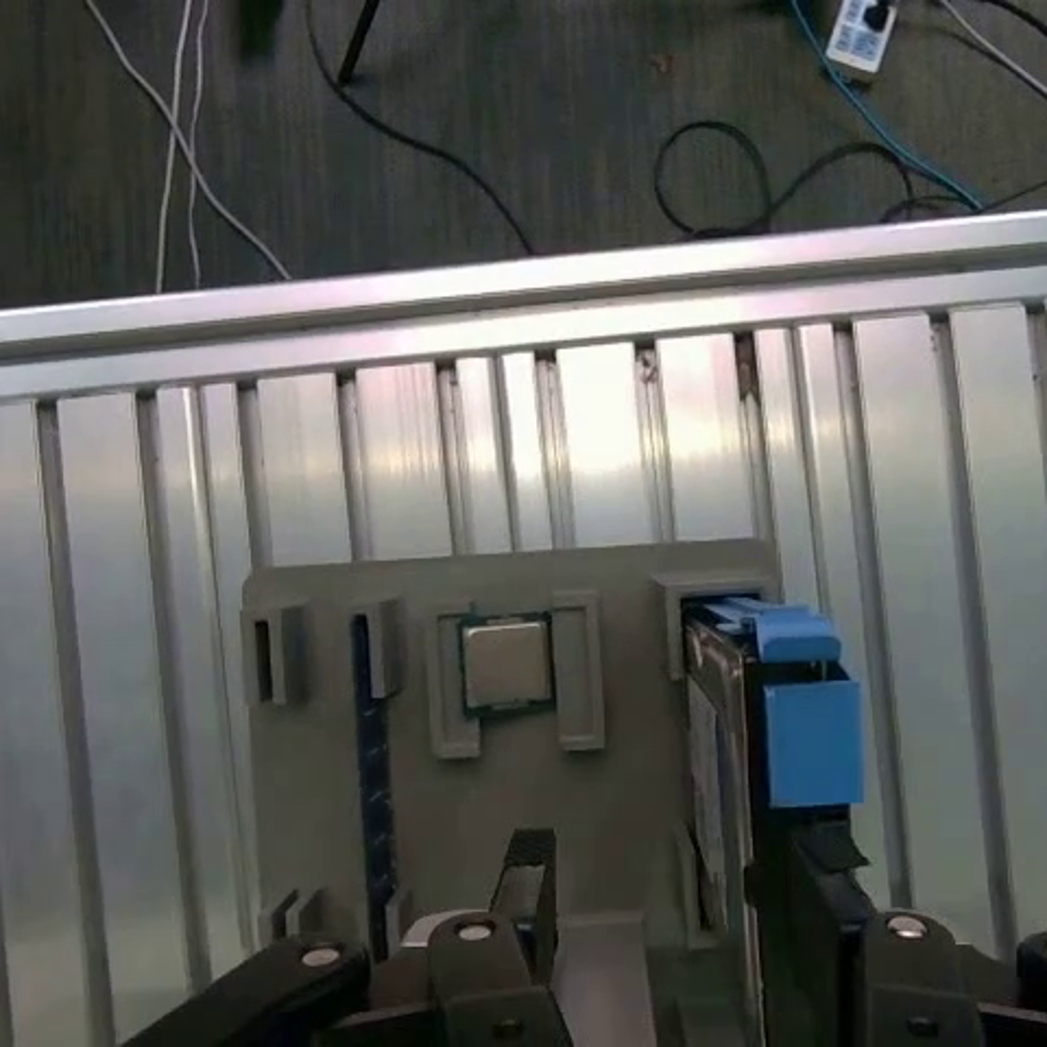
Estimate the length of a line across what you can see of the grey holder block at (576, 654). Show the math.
Physical size: about 5.9 cm
Edges: (573, 591), (582, 750)
Size in pixels = sqrt((582 - 573)^2 + (750 - 591)^2) = 159 px
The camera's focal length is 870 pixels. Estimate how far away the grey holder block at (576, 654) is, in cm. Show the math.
Distance from the camera = focal length * physical size / size in pixels = 870 * 5.9 / 159 = 32.3 cm
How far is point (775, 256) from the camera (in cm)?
34.6
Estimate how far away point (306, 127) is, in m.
1.20
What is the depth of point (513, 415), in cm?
34.6
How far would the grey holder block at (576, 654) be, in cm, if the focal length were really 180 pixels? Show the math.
Distance from the camera = focal length * physical size / size in pixels = 180 * 5.9 / 159 = 6.7 cm
